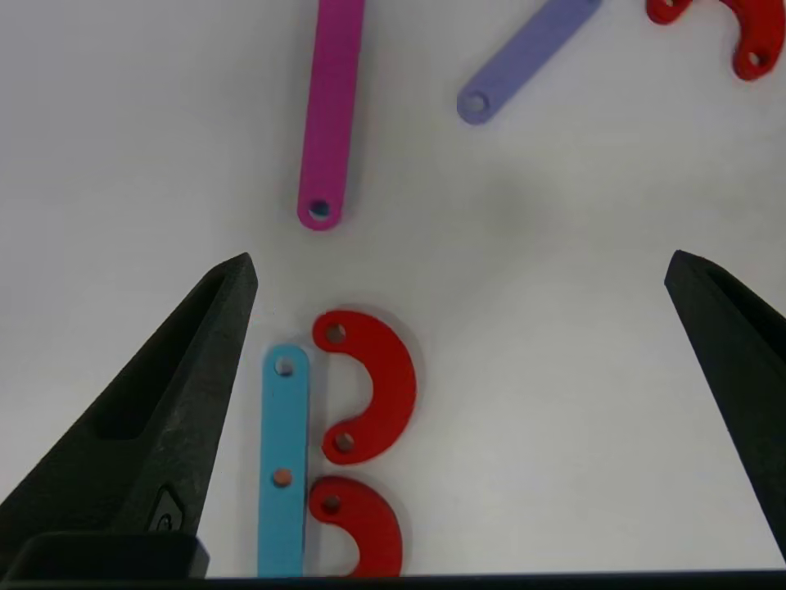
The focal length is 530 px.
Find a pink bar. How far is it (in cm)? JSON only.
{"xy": [332, 107], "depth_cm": 23.0}
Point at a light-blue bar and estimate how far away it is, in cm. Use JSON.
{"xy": [283, 459], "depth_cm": 23.5}
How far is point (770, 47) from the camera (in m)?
0.250
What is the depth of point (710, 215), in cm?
25.6
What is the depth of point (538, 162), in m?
0.250
